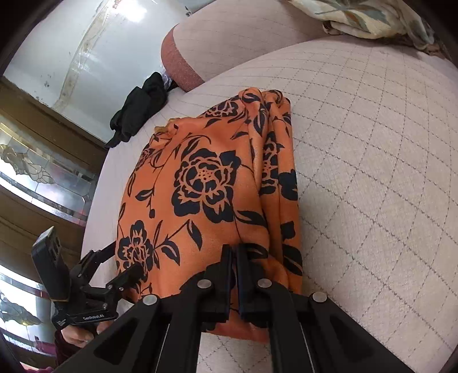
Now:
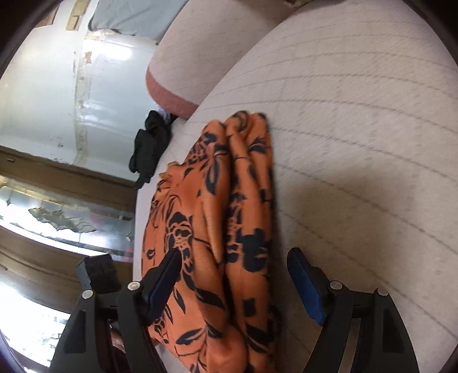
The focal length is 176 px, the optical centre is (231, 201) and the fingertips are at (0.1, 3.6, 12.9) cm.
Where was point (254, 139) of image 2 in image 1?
[285, 113]
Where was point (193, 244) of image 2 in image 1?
[230, 173]
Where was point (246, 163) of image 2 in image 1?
[284, 124]
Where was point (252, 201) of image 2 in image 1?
[288, 150]
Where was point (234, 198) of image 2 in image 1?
[268, 147]
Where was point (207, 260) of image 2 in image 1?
[253, 185]
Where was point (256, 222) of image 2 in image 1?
[291, 165]
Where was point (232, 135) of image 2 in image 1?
[272, 102]
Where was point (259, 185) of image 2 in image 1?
[290, 144]
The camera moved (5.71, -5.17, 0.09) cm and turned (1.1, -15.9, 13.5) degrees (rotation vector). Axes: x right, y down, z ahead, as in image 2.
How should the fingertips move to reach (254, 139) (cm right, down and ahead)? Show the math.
Same point in image 1: (285, 113)
Lens distortion: large, but it has little effect on this depth
With the camera's turn undone = (285, 113) rotated by (-1.1, 15.9, -13.5) degrees = (318, 90)
Shift in x = 318 - 254 = 64 px
Pixels from centre = 318 - 231 = 87 px
Depth = (focal length * move right - pixels from centre * move ahead) / shift = (176 * 5.71 - 87 * 0.09) / 64 = (1004.96 - 7.83) / 64 = 997.13 / 64 = 15.6 cm
Right of the camera ≈ 2.1 cm
Down from the camera ≈ -5.7 cm
From the fingertips = (right, down, depth) - fingertips = (2.1, -5.7, 15.6) - (0.1, 3.6, 12.9) = (2.0, -9.3, 2.7) cm
Is that point where the fingertips would close? no
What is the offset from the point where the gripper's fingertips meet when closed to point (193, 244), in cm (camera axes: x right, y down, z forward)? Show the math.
Same point in image 1: (230, 173)
Lens distortion: small
With the camera's turn undone = (230, 173) rotated by (-1.1, 15.9, -13.5) degrees = (273, 171)
Shift in x = 273 - 193 = 80 px
Pixels from centre = 273 - 231 = 42 px
Depth = (focal length * move right - pixels from centre * move ahead) / shift = (176 * 5.71 - 42 * 0.09) / 80 = (1004.96 - 3.78) / 80 = 1001.18 / 80 = 12.5 cm
Right of the camera ≈ -2.8 cm
Down from the camera ≈ 3.2 cm
From the fingertips = (right, down, depth) - fingertips = (-2.8, 3.2, 12.5) - (0.1, 3.6, 12.9) = (-2.9, -0.4, -0.4) cm
Is that point where the fingertips would close? maybe
